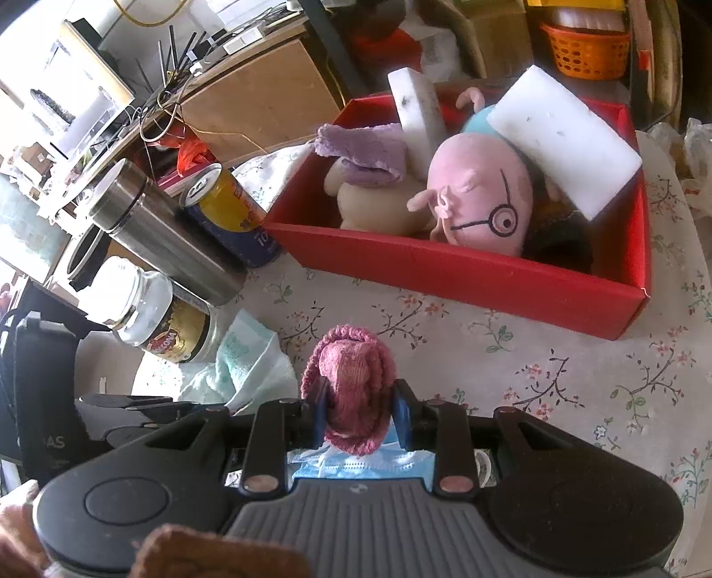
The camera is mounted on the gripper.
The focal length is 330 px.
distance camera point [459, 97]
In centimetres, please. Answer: 23
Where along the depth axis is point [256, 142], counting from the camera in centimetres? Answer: 73
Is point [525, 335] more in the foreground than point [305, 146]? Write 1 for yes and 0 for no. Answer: 1
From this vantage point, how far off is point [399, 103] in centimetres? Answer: 23
